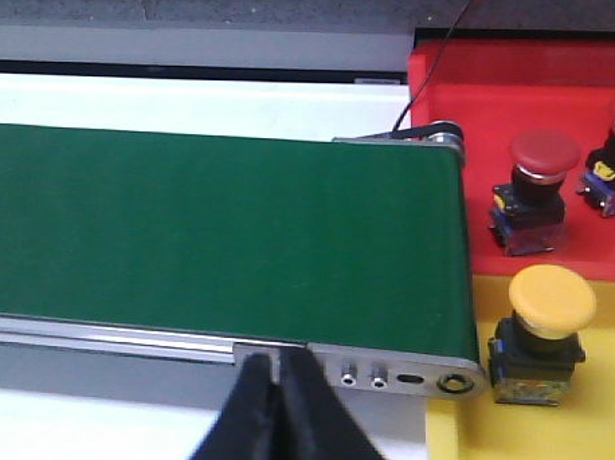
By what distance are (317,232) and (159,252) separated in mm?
85

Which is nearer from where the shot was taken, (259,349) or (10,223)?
(259,349)

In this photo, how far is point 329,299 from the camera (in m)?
0.32

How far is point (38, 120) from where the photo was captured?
1.814ft

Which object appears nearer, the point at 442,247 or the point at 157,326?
the point at 157,326

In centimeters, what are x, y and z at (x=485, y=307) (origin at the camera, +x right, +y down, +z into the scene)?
(10.3, 4.5, 39.0)

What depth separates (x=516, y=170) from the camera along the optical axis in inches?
15.44

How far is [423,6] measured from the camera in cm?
51.4

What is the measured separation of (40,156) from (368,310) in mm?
227

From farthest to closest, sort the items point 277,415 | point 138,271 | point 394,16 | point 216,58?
point 216,58
point 394,16
point 138,271
point 277,415

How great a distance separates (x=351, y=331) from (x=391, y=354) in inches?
0.85

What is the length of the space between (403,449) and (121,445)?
0.15 m

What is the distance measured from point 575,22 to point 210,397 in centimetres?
38.7

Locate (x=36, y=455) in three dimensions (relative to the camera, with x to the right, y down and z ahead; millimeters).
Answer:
(-142, 118, 343)

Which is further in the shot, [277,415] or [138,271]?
[138,271]

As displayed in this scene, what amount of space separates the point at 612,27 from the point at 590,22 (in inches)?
0.72

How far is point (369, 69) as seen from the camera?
0.58 meters

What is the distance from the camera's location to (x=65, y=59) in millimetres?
595

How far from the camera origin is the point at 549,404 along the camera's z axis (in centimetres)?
35.4

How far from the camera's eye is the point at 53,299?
1.062 ft

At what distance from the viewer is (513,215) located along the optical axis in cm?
40.6

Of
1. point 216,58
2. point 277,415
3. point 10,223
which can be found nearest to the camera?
point 277,415

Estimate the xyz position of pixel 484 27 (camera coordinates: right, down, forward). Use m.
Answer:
(0.137, -0.157, 0.523)
